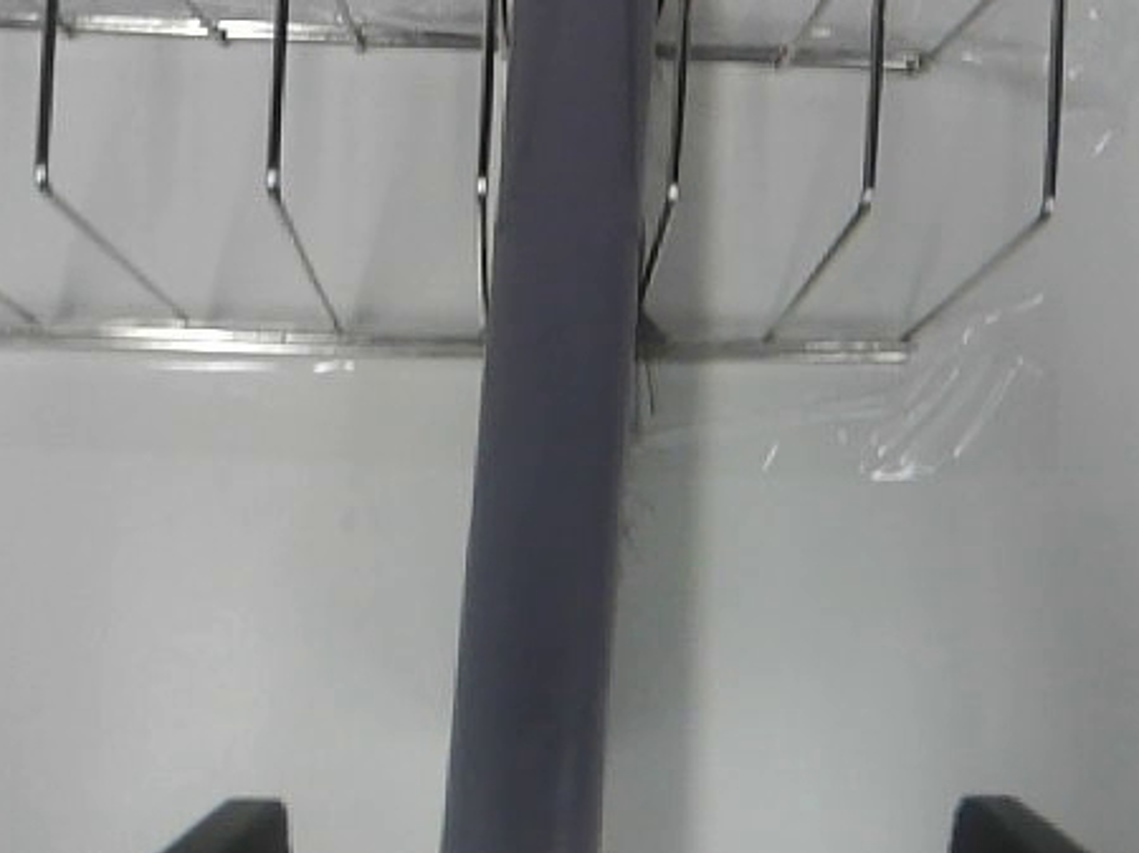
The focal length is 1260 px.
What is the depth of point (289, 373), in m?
0.323
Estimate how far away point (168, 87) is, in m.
0.321
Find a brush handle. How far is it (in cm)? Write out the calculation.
Pixel: (555, 507)
Endpoints: (465, 602), (614, 614)
Span in the image = sqrt((614 - 465)^2 + (614 - 602)^2) = 149 px
Actual span ≈ 2.9 cm
Depth = focal length * actual span / span in the image = 1260 * 2.9 / 149 = 24.5 cm
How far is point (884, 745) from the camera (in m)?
0.336
